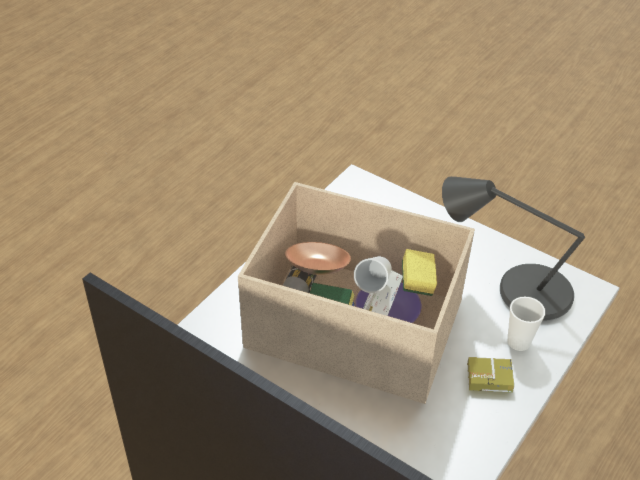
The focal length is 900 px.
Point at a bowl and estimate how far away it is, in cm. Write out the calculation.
Location: (317, 257)
Edge pixels: (287, 258), (350, 258)
Apparent size = 350 - 287 = 63 px
Real size ≈ 13.3 cm
Depth = focal length · real size / apparent size = 900 · 13.3 / 63 = 190.0 cm
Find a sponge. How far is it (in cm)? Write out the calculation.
Location: (419, 272)
Edge pixels: (402, 272), (435, 272)
Apparent size = 435 - 402 = 33 px
Real size ≈ 6.9 cm
Depth = focal length · real size / apparent size = 900 · 6.9 / 33 = 188.2 cm
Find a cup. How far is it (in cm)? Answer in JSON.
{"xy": [372, 274], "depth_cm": 185.0}
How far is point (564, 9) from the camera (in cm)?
462.7
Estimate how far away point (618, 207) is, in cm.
354.5
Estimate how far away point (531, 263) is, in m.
2.060
